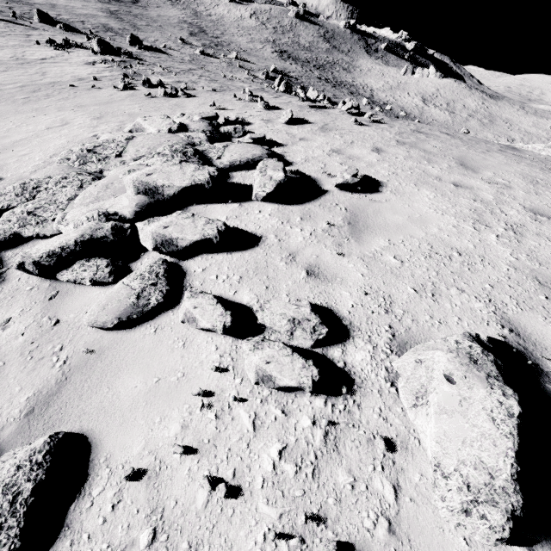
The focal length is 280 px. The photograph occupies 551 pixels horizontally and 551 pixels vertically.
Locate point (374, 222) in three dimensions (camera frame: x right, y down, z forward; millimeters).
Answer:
(1522, -818, 4254)

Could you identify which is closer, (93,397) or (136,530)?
(136,530)

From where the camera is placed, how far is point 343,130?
8461 mm

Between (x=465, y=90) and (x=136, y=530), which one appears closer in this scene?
(x=136, y=530)

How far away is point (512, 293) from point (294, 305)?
2483mm

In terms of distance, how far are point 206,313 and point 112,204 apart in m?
2.92

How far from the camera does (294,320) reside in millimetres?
2580

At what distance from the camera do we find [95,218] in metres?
3.90

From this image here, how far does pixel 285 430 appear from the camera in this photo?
210 cm

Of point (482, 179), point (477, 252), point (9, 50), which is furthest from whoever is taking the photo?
point (9, 50)

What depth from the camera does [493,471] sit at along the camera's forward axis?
1559 millimetres

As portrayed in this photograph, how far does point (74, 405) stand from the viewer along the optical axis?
2344mm

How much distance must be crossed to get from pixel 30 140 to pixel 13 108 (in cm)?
447

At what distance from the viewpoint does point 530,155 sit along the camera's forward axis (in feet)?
26.1

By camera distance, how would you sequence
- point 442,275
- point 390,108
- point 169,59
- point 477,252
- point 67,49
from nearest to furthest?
point 442,275 → point 477,252 → point 390,108 → point 67,49 → point 169,59

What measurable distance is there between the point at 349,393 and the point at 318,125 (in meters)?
8.92

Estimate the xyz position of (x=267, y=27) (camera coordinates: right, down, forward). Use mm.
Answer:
(-2364, -71787, 79625)

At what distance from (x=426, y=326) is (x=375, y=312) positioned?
48 cm

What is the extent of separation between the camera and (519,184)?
549cm

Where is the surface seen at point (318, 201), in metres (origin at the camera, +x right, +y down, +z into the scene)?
(0.74, -1.27, 4.77)

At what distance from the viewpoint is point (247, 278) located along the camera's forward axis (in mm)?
3334

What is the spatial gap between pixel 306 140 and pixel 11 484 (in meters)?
8.19

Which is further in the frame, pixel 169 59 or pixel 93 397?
pixel 169 59
